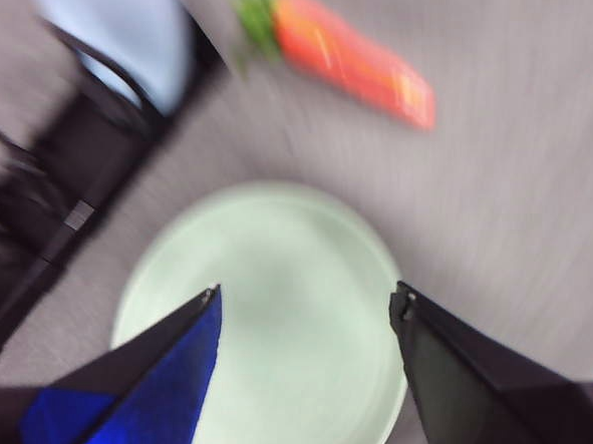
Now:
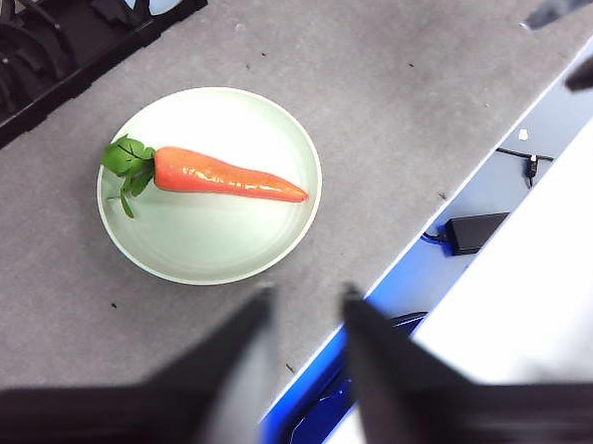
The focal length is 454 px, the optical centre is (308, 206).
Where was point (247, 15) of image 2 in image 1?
[280, 66]
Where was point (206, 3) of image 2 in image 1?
[227, 65]
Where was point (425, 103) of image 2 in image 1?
[574, 133]
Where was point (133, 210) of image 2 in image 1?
hidden
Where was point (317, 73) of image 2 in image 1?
[386, 125]
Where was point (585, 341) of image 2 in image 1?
out of view
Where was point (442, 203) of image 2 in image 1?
out of view
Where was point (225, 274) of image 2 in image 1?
out of view
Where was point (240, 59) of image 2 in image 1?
[278, 131]
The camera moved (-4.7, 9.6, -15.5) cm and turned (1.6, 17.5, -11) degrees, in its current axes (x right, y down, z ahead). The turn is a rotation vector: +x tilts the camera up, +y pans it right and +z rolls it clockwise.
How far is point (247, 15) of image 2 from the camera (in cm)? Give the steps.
Same point in image 1: (280, 66)
Lens distortion: small
Without the rotation = (280, 66) rotated by (-1.6, -17.5, 11) degrees = (164, 55)
Disparity in x = 164 - 247 = -83 px
Pixels from centre = 164 - 308 = -144 px
Depth = (focal length · move right - pixels from centre · move ahead) / disparity = (454 · (-4.7) - (-144) · (-15.5)) / (-83) = (-2133.8 - 2232) / (-83) = -4365.8 / (-83) = 52.6 cm
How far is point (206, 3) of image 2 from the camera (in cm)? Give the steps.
Same point in image 1: (227, 65)
Lens distortion: small
Without the rotation = (227, 65) rotated by (-1.6, -17.5, 11) degrees = (105, 38)
Disparity in x = 105 - 206 = -101 px
Pixels from centre = 105 - 308 = -203 px
Depth = (focal length · move right - pixels from centre · move ahead) / disparity = (454 · (-4.7) - (-203) · (-15.5)) / (-101) = (-2133.8 - 3146.5) / (-101) = -5280.3 / (-101) = 52.3 cm
